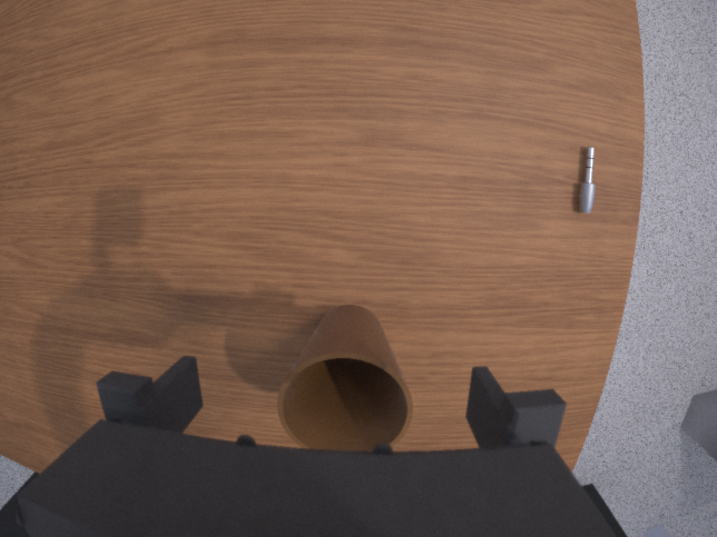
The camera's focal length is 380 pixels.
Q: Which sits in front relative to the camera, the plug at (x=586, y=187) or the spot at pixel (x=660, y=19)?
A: the plug at (x=586, y=187)
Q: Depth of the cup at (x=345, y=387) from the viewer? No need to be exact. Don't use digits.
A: twenty-seven centimetres
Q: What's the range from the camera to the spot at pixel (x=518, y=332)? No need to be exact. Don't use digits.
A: twenty-nine centimetres
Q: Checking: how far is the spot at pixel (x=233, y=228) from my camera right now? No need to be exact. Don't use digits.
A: twenty-eight centimetres
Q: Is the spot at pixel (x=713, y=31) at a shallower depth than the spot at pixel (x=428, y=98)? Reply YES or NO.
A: NO
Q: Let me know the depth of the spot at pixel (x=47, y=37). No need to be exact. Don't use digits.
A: twenty-three centimetres
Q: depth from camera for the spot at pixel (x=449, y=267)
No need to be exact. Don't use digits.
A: twenty-eight centimetres
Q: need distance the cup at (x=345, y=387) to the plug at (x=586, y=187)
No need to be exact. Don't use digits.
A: twenty-four centimetres
